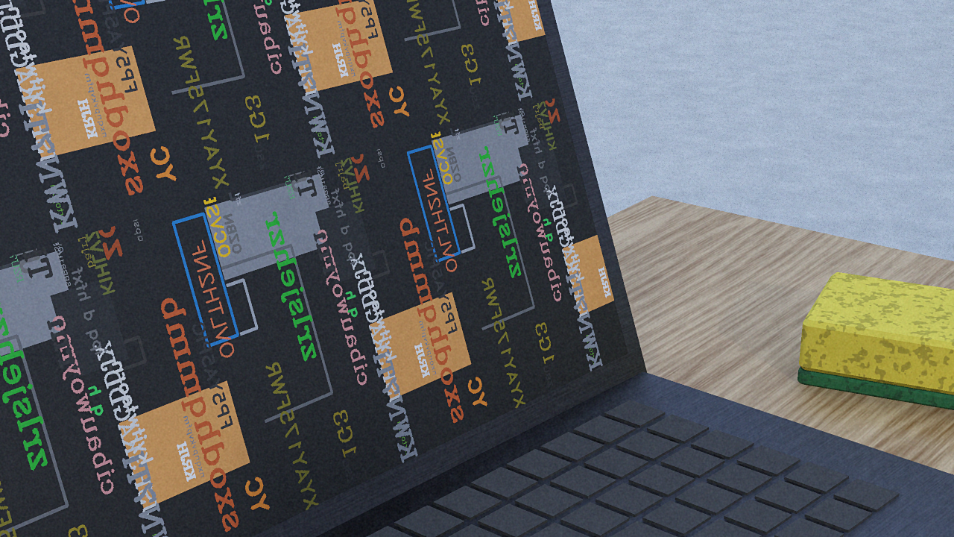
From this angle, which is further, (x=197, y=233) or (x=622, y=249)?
(x=622, y=249)

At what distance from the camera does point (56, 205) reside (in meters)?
0.498

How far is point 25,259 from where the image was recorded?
0.489m

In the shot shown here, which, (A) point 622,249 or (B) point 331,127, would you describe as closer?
(B) point 331,127

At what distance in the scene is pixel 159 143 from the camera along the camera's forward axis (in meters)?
0.527

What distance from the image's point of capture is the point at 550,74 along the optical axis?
664 mm

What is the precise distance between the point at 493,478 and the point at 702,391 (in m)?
0.112

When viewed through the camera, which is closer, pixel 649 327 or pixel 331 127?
pixel 331 127

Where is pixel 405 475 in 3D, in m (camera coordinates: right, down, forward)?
(-0.024, 0.069, 0.585)

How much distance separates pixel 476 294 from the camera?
61.9 cm

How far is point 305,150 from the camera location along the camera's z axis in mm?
569

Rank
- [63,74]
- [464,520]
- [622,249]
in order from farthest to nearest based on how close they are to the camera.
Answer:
[622,249] → [464,520] → [63,74]

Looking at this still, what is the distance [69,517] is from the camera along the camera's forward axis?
0.489m

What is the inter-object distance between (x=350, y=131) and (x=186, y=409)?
11.7cm

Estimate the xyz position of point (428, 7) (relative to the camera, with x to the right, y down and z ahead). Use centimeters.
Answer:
(-1.7, -9.2, 61.9)

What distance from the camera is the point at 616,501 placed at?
0.578m

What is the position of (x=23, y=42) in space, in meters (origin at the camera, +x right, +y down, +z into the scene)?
(-0.129, -0.064, 0.497)

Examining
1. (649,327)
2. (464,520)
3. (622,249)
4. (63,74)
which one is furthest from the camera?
(622,249)

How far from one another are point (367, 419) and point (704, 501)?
0.377ft

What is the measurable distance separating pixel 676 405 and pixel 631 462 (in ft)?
0.181

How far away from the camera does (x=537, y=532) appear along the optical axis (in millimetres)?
557

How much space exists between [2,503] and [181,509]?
0.060m

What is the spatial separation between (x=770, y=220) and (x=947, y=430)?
7.431ft
